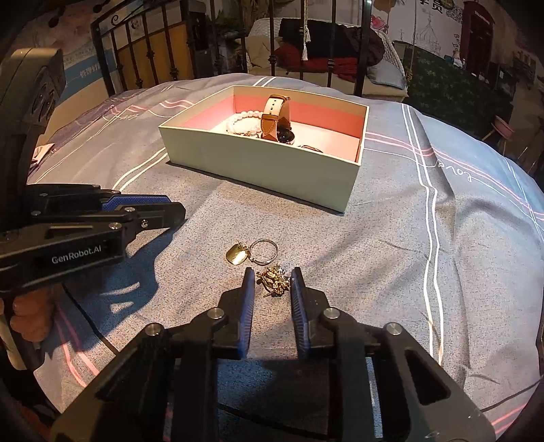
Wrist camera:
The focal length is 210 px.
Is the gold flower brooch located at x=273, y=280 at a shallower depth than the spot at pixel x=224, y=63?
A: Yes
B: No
A: Yes
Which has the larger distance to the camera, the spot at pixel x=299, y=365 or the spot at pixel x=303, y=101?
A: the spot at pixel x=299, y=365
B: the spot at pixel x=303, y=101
B: the spot at pixel x=303, y=101
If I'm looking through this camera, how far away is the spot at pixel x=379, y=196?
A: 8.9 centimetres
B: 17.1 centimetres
B: 17.1 centimetres
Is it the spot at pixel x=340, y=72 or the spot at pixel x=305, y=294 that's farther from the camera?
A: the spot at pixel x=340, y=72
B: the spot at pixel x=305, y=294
A: the spot at pixel x=340, y=72
